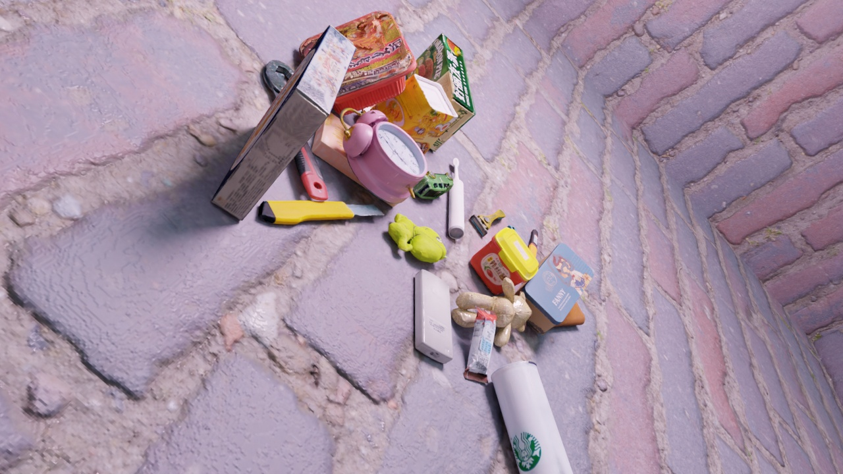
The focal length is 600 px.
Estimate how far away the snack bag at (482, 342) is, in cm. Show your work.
Edges: (486, 310), (475, 382)
True span across the view ≈ 10.1 cm
Span in the image = √((486 - 475)² + (382 - 310)²) = 73 px
Depth = focal length × true span / span in the image = 600 × 10.1 / 73 = 83.0 cm
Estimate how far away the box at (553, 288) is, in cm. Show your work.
Edges: (557, 244), (557, 326)
True span across the view ≈ 14.2 cm
Span in the image = 326 - 244 = 82 px
Depth = focal length × true span / span in the image = 600 × 14.2 / 82 = 103.9 cm
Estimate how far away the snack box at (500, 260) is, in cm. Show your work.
Edges: (484, 284), (537, 232)
True span across the view ≈ 12.2 cm
Span in the image = √((537 - 484)² + (284 - 232)²) = 74 px
Depth = focal length × true span / span in the image = 600 × 12.2 / 74 = 98.9 cm
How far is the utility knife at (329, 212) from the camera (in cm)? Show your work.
Edges: (258, 212), (383, 212)
True span across the view ≈ 16.2 cm
Span in the image = 383 - 258 = 125 px
Depth = focal length × true span / span in the image = 600 × 16.2 / 125 = 77.8 cm
